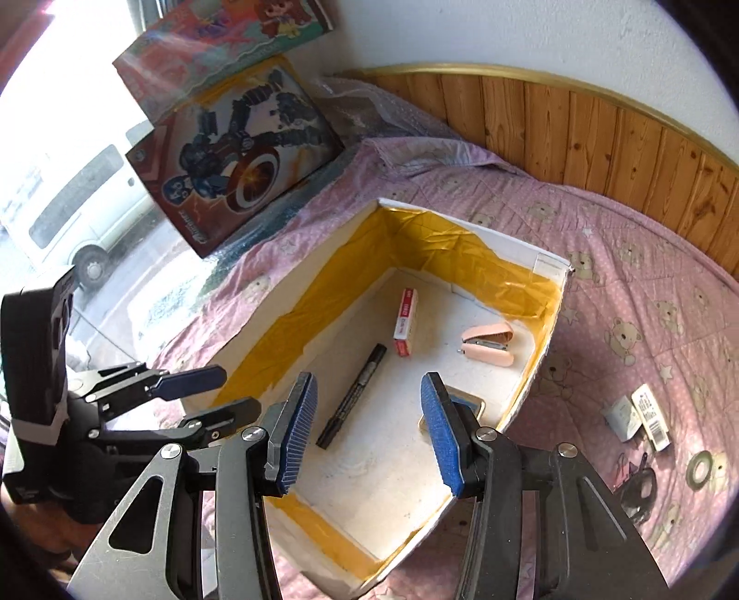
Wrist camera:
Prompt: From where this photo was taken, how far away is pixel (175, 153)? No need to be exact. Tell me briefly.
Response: Roughly 18 inches.

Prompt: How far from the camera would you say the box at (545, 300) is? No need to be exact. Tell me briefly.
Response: Around 10 inches.

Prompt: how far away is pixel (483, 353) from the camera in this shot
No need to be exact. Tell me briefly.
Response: The depth is 11 inches.

